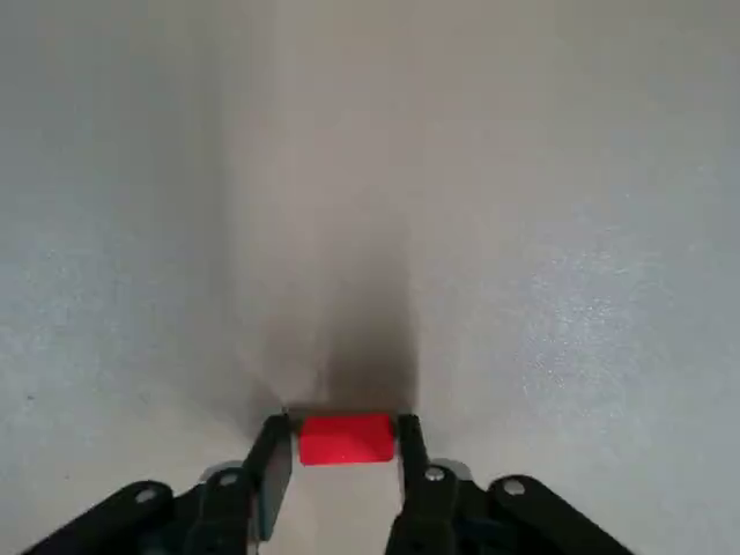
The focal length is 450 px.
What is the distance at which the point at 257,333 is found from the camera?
0.150 meters

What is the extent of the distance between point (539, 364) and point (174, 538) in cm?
11.4

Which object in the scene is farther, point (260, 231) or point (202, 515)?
point (260, 231)

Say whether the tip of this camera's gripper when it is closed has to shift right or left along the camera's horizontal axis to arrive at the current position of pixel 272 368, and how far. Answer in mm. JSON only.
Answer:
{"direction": "left", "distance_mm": 25}

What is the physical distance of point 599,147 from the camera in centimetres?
13.3

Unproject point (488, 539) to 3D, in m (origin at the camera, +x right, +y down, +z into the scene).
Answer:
(0.025, 0.057, 0.097)

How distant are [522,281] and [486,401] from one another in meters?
0.043

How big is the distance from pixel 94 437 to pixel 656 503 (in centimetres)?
20.0

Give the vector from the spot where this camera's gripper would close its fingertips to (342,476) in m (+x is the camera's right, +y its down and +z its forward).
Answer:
(-0.002, 0.016, 0.004)

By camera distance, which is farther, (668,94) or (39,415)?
(39,415)

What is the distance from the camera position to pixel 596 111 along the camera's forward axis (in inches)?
5.17

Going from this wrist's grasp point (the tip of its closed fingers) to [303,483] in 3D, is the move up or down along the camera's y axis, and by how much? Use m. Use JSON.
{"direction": "down", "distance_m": 0.019}

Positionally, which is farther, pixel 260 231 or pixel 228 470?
pixel 260 231

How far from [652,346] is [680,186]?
0.167 ft

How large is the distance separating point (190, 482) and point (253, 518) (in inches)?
2.61

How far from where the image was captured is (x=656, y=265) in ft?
0.458

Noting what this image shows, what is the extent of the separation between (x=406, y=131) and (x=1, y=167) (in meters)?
0.128

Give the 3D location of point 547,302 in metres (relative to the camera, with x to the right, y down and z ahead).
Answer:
(0.057, 0.007, 0.143)

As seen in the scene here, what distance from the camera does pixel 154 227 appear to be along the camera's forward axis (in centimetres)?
14.4

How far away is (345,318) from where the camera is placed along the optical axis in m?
0.148

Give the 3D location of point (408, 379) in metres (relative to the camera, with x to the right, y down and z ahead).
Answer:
(0.013, 0.034, 0.152)

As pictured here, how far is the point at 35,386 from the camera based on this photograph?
0.155 m

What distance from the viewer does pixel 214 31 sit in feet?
0.431

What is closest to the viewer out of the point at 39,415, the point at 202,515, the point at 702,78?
the point at 202,515

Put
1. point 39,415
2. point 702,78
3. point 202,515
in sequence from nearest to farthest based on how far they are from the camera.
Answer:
point 202,515
point 702,78
point 39,415

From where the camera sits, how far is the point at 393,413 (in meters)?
0.154

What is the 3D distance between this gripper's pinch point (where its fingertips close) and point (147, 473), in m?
0.074
